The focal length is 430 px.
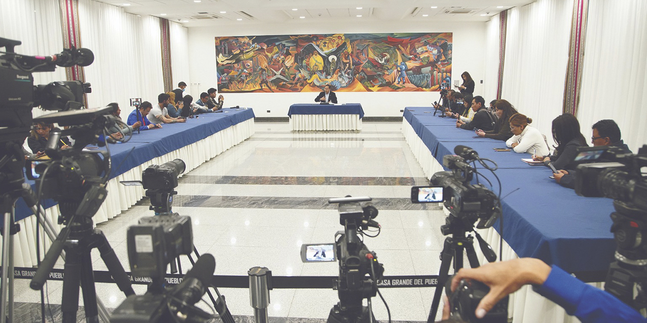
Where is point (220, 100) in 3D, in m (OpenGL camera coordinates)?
(-2.44, 1.45, -10.12)

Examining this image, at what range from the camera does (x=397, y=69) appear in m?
13.1

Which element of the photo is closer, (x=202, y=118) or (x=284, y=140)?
(x=202, y=118)

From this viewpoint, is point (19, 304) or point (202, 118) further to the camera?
point (202, 118)

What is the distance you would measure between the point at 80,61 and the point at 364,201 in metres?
1.42

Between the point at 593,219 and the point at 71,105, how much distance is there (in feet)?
8.65

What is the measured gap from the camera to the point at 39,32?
7.35 m

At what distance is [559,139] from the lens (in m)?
3.37

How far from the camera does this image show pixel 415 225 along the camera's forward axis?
4.05 m

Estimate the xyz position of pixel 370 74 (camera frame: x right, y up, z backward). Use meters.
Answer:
(1.46, 2.68, -13.23)

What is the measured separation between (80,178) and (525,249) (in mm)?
2061

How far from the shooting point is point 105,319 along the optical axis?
6.83ft

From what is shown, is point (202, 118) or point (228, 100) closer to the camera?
point (202, 118)

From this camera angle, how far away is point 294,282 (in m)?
2.09

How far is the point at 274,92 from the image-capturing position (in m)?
13.6

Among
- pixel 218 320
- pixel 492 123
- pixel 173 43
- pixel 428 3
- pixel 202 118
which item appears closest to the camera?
pixel 218 320

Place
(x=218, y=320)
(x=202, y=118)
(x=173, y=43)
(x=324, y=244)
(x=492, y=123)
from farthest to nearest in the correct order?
(x=173, y=43)
(x=202, y=118)
(x=492, y=123)
(x=218, y=320)
(x=324, y=244)

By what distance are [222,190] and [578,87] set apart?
6.09 meters

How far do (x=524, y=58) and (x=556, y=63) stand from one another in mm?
1837

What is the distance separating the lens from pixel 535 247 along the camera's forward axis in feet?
6.84

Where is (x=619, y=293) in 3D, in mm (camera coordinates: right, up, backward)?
(950, -423, -1372)

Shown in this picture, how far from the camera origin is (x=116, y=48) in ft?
31.7

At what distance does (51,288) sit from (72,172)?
1.69m
